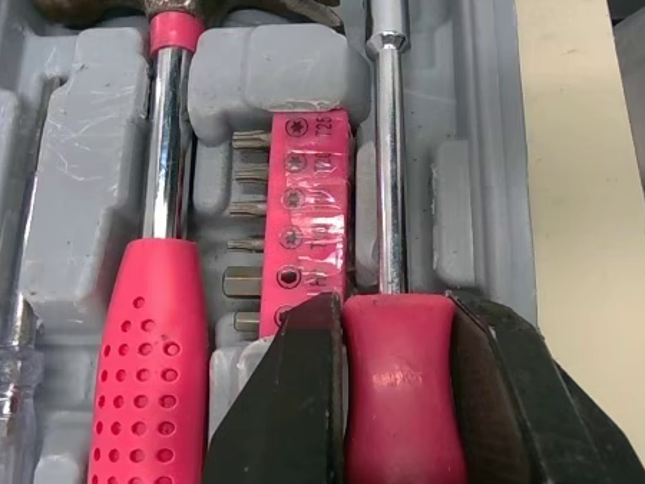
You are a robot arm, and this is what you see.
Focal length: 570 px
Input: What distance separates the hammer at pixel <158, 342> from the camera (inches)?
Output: Its depth is about 4.1 in.
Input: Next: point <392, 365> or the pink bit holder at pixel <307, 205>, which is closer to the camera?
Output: Point <392, 365> is closest.
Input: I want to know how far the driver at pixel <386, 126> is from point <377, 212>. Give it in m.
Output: I'd say 0.018 m.
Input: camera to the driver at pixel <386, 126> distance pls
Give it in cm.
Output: Roughly 11.3 cm from the viewpoint.
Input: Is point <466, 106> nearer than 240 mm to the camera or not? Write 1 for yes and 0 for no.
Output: 1
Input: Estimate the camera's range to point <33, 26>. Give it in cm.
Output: Roughly 13.3 cm.
